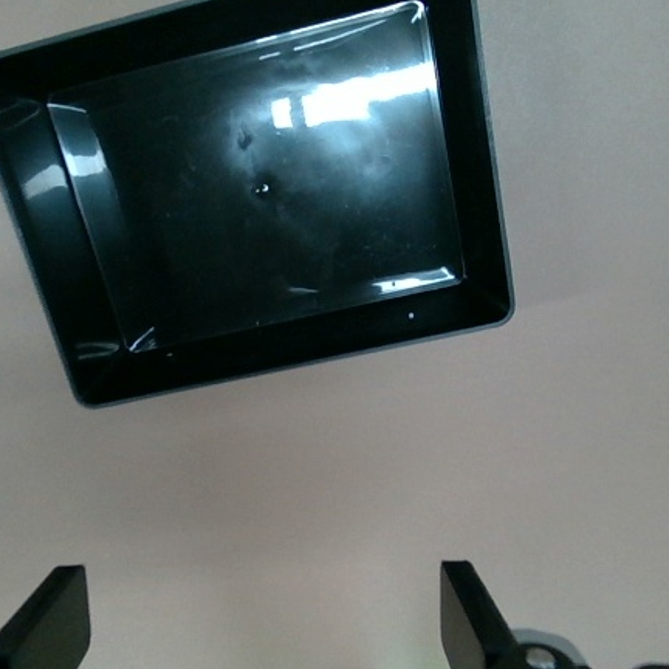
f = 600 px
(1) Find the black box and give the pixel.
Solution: (487, 214)
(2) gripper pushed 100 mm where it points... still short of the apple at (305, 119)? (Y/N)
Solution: I'd need a view that shows the apple, and this one doesn't.
